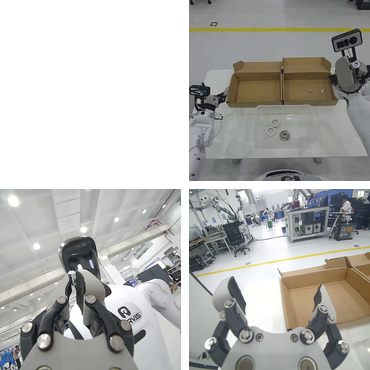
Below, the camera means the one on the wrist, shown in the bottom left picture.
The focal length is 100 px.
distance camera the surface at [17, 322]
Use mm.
5619 mm.
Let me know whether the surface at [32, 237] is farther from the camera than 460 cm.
No.
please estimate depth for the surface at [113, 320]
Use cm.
7.4 cm.
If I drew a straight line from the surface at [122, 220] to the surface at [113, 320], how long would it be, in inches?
238.6 in.
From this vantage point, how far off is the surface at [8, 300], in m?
4.446 m.
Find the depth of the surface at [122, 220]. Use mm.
4994 mm.
